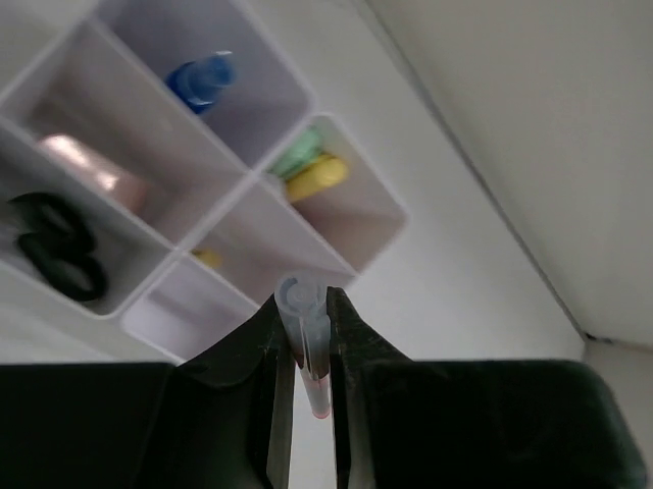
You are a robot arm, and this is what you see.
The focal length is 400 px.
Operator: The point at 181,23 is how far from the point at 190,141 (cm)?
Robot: about 6.0 cm
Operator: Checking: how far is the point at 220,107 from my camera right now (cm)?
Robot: about 23.7 cm
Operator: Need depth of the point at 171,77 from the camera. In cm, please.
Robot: about 19.3 cm
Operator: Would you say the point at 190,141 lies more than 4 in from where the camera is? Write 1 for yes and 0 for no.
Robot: 1
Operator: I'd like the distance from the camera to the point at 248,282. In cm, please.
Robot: about 32.7 cm
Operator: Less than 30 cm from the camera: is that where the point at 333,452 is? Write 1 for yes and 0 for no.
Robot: 0
